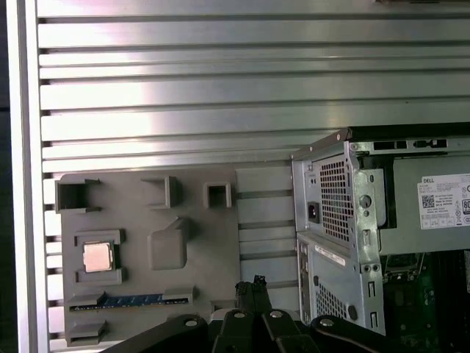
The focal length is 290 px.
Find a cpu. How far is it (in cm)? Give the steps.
Position in the image: (98, 257)
Opposite edges: (97, 241), (99, 271)
Size in pixels = √((99 - 97)² + (271 - 241)²) = 30 px
True size ≈ 3.6 cm
Distance from the camera = focal length · true size / size in pixels = 290 · 3.6 / 30 = 34.8 cm
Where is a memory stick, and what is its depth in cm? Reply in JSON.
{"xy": [133, 300], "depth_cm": 34.9}
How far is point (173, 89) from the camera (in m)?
0.382
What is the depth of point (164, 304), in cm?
34.1
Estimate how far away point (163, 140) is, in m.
0.378
